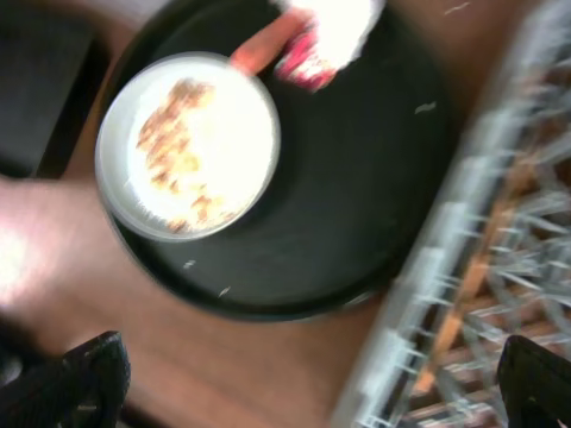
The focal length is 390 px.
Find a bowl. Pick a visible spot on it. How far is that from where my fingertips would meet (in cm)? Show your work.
Where the fingertips would meet: pixel (307, 354), depth ≈ 9.5 cm
Bowl: pixel (205, 67), depth ≈ 40.5 cm
Ahead = object depth - fingertip depth = 40.5 - 9.5 = 31.0 cm
Right of the fingertips ≈ -10.8 cm
Down from the fingertips ≈ -18.8 cm
Distance = √(ahead² + right² + down²) = √(31.0² + (-10.8)² + (-18.8)²) = 37.8 cm
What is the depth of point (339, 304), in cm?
36.0
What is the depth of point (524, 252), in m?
0.340
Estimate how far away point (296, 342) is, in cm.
37.5
